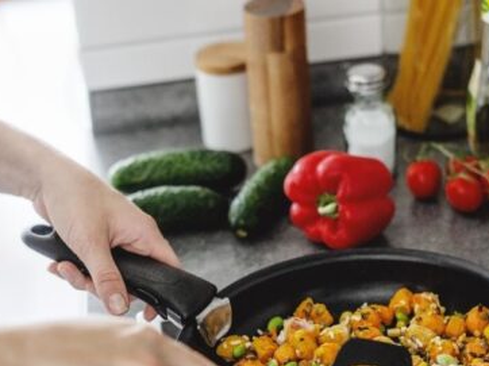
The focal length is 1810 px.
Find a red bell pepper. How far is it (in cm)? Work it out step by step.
Location: (339, 197)
Edge pixels: (284, 187), (395, 210)
Apparent size = sqrt((395 - 284)^2 + (210 - 187)^2) = 113 px
True size ≈ 9.7 cm
Distance = focal length * true size / apparent size = 1810 * 9.7 / 113 = 155.4 cm
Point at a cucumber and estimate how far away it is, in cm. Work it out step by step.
Location: (178, 169)
Edge pixels: (108, 173), (246, 166)
Apparent size = sqrt((246 - 108)^2 + (173 - 166)^2) = 138 px
True size ≈ 12.8 cm
Distance = focal length * true size / apparent size = 1810 * 12.8 / 138 = 167.9 cm
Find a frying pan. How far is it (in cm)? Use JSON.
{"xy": [339, 295], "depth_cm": 143.5}
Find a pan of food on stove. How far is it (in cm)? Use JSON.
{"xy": [315, 327], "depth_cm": 138.7}
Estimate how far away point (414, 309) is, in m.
1.392
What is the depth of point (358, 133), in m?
1.635
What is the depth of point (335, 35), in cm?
181.7
